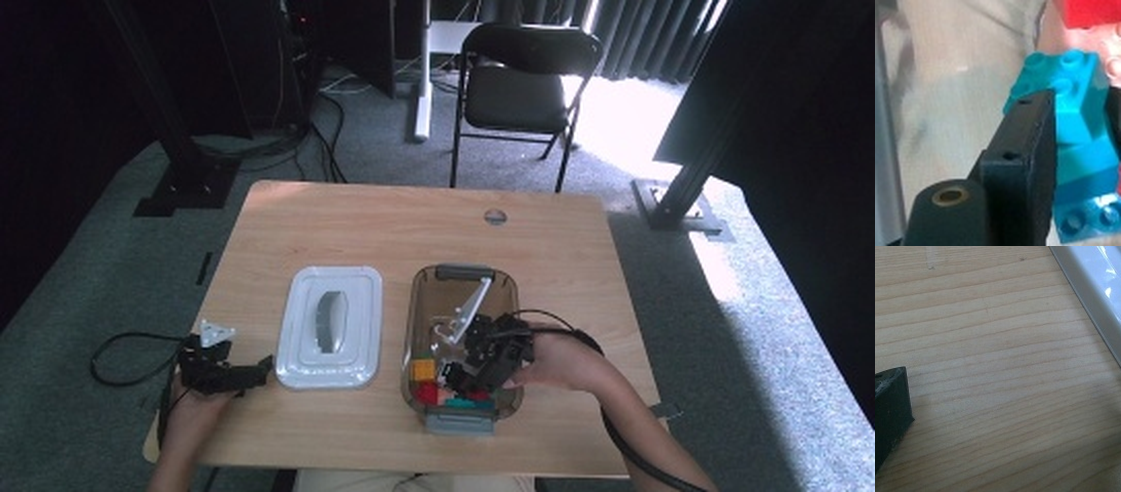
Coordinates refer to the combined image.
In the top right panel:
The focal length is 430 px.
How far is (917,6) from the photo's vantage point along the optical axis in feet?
0.75

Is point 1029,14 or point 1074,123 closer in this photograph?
point 1074,123

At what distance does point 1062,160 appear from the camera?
0.561ft

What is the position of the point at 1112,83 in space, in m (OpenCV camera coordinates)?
(0.047, -0.016, 0.172)

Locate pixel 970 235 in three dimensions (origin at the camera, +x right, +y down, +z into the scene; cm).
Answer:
(-0.3, 1.6, 6.4)

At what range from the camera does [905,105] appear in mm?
230

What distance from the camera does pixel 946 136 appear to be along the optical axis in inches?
8.78

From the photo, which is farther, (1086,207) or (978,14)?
(978,14)

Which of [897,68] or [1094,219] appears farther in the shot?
[897,68]

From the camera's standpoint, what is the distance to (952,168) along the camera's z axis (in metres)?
0.22

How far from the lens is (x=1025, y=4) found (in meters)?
0.21

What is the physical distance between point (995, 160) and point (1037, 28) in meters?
0.14

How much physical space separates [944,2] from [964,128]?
6.4 cm

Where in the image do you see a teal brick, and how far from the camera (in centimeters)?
[1068, 115], 15.2 centimeters

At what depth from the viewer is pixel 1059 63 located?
16.4cm

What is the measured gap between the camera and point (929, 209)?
0.231ft

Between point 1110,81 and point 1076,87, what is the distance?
26 millimetres

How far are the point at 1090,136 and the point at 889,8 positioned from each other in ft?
0.28
